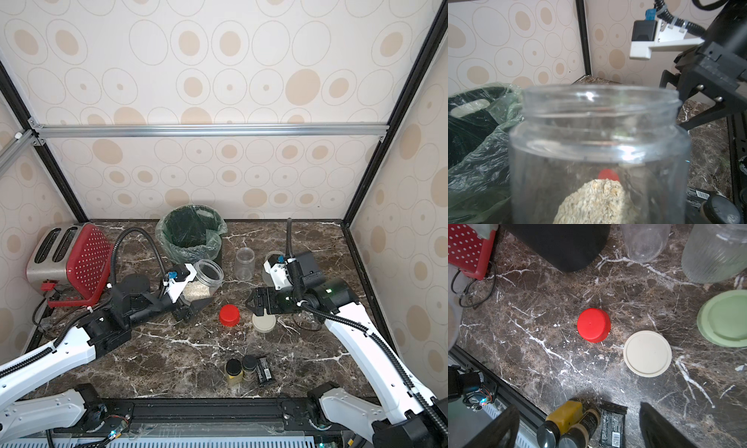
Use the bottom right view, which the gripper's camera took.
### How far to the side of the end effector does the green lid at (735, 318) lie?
24 cm to the right

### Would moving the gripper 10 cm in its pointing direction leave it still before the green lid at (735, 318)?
yes

